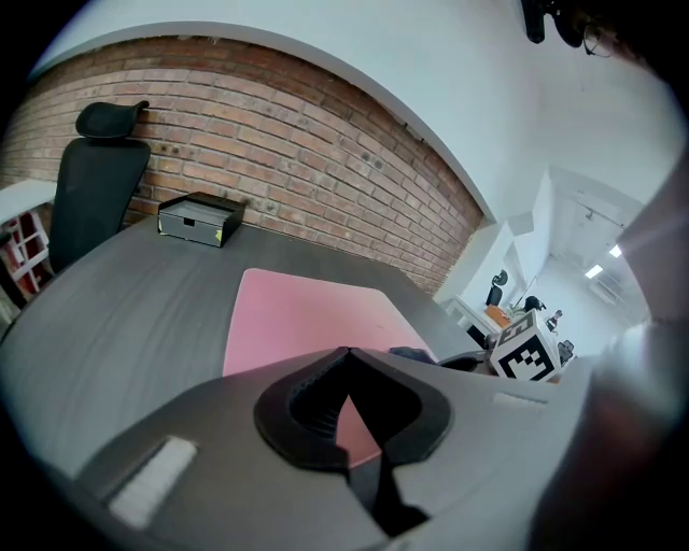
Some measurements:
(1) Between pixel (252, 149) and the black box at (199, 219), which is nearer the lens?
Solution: Going with the black box at (199, 219).
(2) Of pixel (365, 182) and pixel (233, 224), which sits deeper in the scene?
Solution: Pixel (365, 182) is more distant.
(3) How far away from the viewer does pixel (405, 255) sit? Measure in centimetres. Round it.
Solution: Around 98 cm.
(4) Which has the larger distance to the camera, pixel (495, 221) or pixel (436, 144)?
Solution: Pixel (495, 221), it's more distant.
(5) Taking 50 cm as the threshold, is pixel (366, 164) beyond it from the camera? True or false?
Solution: true
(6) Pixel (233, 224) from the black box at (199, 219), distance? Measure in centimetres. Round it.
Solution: Close to 12 cm.
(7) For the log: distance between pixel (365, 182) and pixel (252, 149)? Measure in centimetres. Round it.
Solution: approx 48 cm
